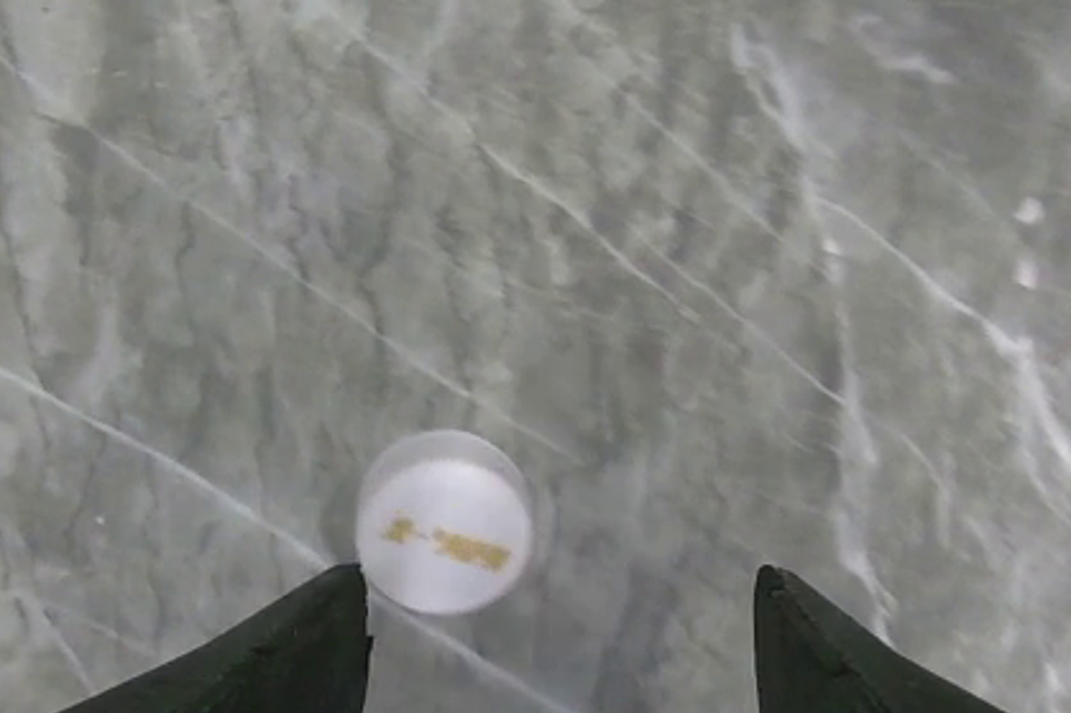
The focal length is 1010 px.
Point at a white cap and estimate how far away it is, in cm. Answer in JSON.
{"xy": [446, 504], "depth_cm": 16.4}
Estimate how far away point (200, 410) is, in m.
0.164
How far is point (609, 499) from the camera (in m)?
0.182
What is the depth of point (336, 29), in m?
0.145
